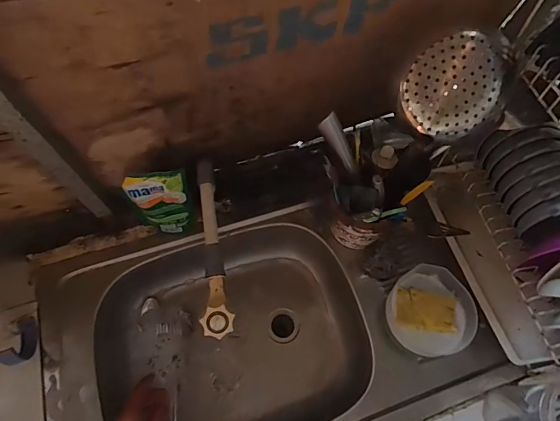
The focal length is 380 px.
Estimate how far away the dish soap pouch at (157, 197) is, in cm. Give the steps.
Edges: (122, 189), (188, 190)
Real span: about 11.8 cm
Apparent span = sqrt((188 - 122)^2 + (190 - 189)^2) = 66 px
Distance from the camera = focal length * real span / apparent span = 380 * 11.8 / 66 = 67.9 cm
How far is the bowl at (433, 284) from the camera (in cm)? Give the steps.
Edges: (430, 263), (430, 357)
Real span: about 16.3 cm
Apparent span = 357 - 263 = 94 px
Distance from the camera = focal length * real span / apparent span = 380 * 16.3 / 94 = 65.9 cm
